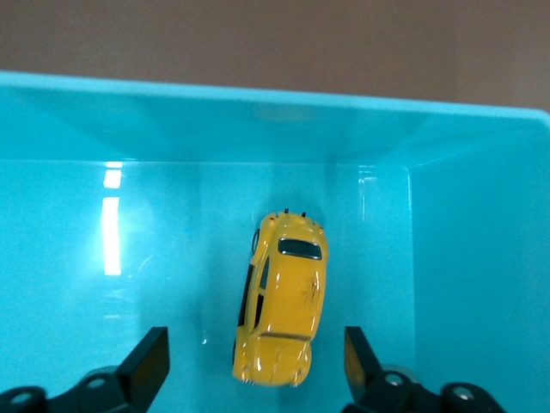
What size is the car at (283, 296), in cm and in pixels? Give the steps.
Real span ~ 9.9 cm
Edge pixels: (267, 385), (299, 214)
Span in the image = sqrt((299 - 267)**2 + (385 - 214)**2) = 174 px
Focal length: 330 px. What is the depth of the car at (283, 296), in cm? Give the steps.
Distance from the camera = focal length * real span / span in the image = 330 * 9.9 / 174 = 18.8 cm
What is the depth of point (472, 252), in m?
0.20
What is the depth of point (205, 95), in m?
0.11
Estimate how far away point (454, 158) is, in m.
0.20
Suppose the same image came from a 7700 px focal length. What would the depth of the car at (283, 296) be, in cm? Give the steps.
Distance from the camera = focal length * real span / span in the image = 7700 * 9.9 / 174 = 438.1 cm
